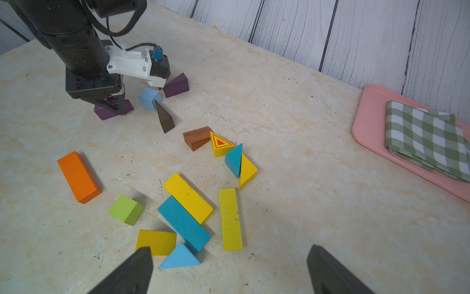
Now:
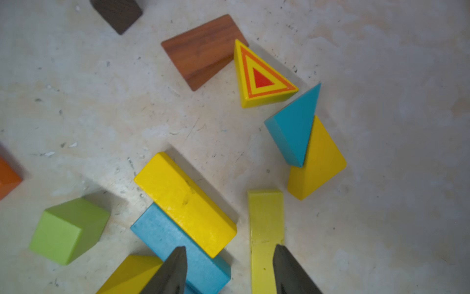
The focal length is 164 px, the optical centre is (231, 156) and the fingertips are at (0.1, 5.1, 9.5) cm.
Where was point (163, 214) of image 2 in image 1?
[175, 201]
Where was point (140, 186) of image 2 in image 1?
[165, 189]
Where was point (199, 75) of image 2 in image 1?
[196, 143]
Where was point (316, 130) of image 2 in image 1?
[242, 157]
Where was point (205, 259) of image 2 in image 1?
[196, 224]
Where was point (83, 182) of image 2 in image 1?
[133, 192]
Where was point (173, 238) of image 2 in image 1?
[179, 213]
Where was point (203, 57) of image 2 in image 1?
[198, 138]
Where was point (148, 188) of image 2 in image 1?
[169, 188]
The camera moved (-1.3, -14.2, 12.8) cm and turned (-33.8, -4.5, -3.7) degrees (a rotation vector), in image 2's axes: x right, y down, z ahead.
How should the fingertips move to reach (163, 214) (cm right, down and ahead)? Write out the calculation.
Same point in image 1: (175, 201)
Lens distortion: small
With the camera's turn undone = (175, 201) rotated by (33.8, 4.5, 3.7) degrees = (189, 98)
Shift in y = 98 - 214 = -116 px
Pixels from centre = 98 - 156 = -58 px
Depth = (focal length * move down - pixels from centre * move ahead) / shift = (164 * (-14.2) - (-58) * 12.8) / (-116) = (-2328.8 - (-742.4)) / (-116) = -1586.4 / (-116) = 13.7 cm
Right of the camera ≈ -5.7 cm
Down from the camera ≈ 4.5 cm
From the fingertips = (right, down, depth) - fingertips = (-5.7, 4.5, 13.7) - (0.1, 5.1, 9.5) = (-5.8, -0.6, 4.2) cm
Would the fingertips close on that exact spot? no
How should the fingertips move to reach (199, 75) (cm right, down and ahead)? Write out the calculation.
Same point in image 1: (196, 143)
Lens distortion: small
With the camera's turn undone = (196, 143) rotated by (33.8, 4.5, 3.7) degrees = (207, 25)
Shift in y = 25 - 75 = -50 px
Pixels from centre = 25 - 156 = -131 px
Depth = (focal length * move down - pixels from centre * move ahead) / shift = (164 * (-14.2) - (-131) * 12.8) / (-50) = (-2328.8 - (-1676.8)) / (-50) = -652 / (-50) = 13.0 cm
Right of the camera ≈ -2.6 cm
Down from the camera ≈ -6.0 cm
From the fingertips = (right, down, depth) - fingertips = (-2.6, -6.0, 13.0) - (0.1, 5.1, 9.5) = (-2.7, -11.1, 3.5) cm
Would the fingertips close on that exact spot? no
